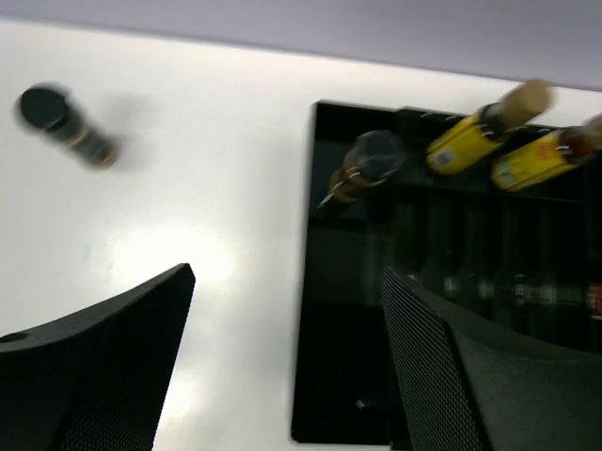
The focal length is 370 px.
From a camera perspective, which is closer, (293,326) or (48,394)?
(48,394)

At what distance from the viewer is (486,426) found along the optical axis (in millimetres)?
66

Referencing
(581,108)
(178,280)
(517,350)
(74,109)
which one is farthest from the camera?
(581,108)

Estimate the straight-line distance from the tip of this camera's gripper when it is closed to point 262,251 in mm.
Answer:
236

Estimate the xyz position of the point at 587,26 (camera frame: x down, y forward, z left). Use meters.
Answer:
(-0.212, 0.384, -0.303)

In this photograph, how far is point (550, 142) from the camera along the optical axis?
339 millimetres

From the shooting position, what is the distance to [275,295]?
37.8 cm

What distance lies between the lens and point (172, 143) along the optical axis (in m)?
0.391

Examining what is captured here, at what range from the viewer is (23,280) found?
0.359 m

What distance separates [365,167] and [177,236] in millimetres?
203

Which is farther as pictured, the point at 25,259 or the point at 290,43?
the point at 290,43

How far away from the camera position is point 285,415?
36.4 centimetres

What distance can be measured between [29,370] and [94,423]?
2.7 centimetres

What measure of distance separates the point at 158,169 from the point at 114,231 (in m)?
0.078

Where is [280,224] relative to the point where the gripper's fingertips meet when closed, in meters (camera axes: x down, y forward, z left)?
(-0.022, 0.240, 0.014)

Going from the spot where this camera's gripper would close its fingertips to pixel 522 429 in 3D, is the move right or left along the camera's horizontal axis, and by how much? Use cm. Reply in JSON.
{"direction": "right", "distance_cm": 4.2}

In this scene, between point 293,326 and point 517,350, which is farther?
point 293,326

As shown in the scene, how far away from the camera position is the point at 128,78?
39.9cm

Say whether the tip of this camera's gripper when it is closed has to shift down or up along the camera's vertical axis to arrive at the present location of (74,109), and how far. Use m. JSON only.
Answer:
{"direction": "up", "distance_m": 0.113}

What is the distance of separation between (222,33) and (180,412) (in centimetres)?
41.1

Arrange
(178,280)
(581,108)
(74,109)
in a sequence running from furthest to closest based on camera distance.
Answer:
(581,108), (74,109), (178,280)

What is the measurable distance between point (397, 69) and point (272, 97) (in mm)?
152

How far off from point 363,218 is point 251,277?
13.4 cm

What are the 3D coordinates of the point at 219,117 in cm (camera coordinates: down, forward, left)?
(-12.0, 40.0, 8.7)

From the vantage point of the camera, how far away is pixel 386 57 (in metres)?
0.434

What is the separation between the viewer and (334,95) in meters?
0.416

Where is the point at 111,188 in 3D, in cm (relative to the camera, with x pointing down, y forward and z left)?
(-4.1, 37.9, 19.5)
